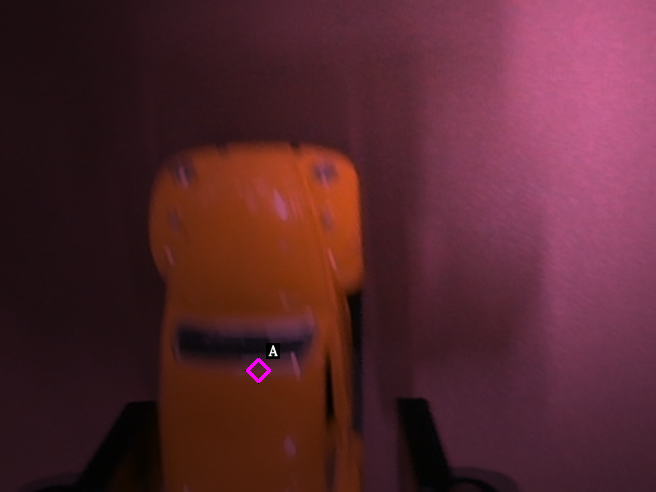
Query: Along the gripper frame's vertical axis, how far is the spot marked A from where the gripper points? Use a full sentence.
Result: In end-effector coordinates, the vertical delta from the gripper's pointing axis to the spot marked A is 28mm up.
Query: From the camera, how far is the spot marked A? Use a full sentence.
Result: The spot marked A sits 126mm from the camera.
